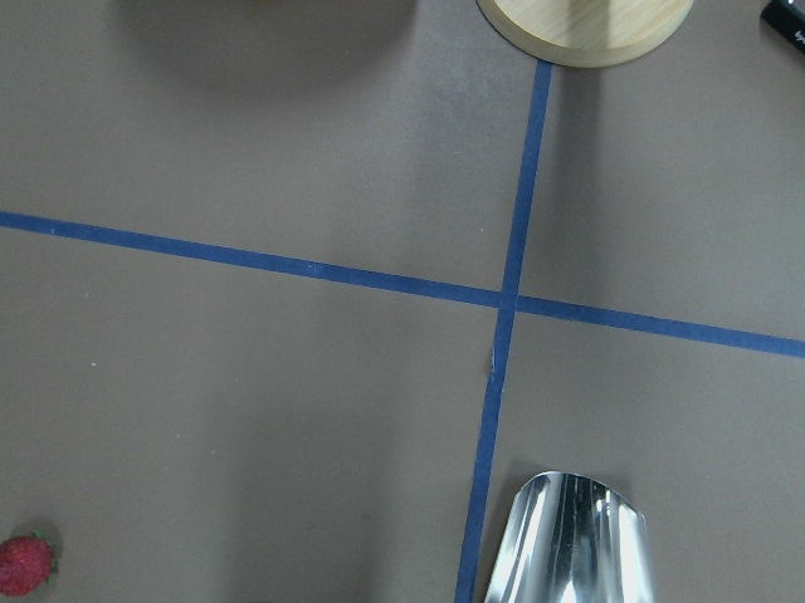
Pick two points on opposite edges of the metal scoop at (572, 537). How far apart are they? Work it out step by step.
Actual size ≈ 8.0 cm
Opposite edges: (502, 537), (647, 537)
Apparent size = 647 − 502 = 145 px
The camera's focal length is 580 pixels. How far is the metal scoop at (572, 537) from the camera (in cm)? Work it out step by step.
Depth = focal length × actual size / apparent size = 580 × 8.0 / 145 = 32.0 cm
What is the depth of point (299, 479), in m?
0.34
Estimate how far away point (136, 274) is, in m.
0.36
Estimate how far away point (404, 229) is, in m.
0.36
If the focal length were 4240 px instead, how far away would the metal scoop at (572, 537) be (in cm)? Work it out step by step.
Depth = focal length × actual size / apparent size = 4240 × 8.0 / 145 = 233.9 cm
